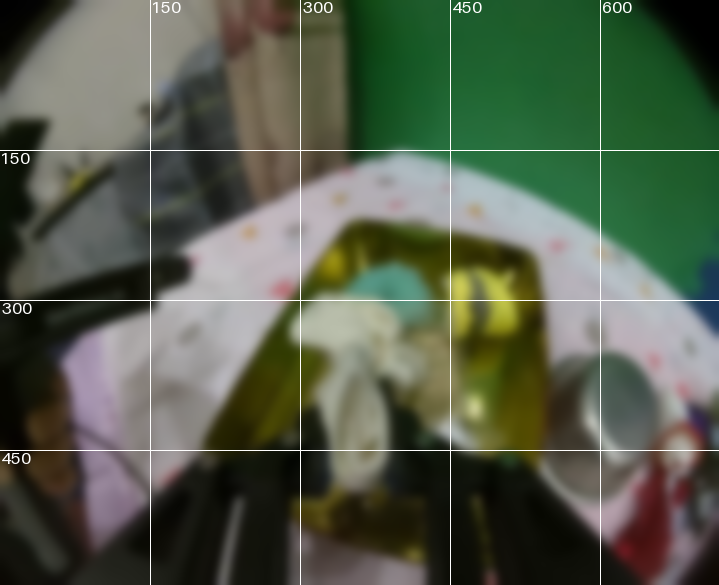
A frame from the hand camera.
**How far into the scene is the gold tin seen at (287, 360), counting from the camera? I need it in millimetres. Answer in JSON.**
{"answer_mm": 196}

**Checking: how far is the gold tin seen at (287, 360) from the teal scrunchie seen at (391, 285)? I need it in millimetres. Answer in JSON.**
{"answer_mm": 100}

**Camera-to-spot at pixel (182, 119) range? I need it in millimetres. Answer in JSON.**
{"answer_mm": 466}

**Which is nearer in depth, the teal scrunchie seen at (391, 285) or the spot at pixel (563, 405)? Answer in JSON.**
{"answer": "spot at pixel (563, 405)"}

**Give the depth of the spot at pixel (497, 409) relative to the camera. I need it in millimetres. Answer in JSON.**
{"answer_mm": 167}

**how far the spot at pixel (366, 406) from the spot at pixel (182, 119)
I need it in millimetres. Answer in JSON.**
{"answer_mm": 767}

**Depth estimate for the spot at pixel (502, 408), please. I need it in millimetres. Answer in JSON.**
{"answer_mm": 165}

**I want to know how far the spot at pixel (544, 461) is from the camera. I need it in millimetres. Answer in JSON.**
{"answer_mm": 136}

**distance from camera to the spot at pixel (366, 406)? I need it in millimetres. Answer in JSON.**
{"answer_mm": 96}

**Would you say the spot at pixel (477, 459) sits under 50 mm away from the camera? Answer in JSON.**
{"answer": false}

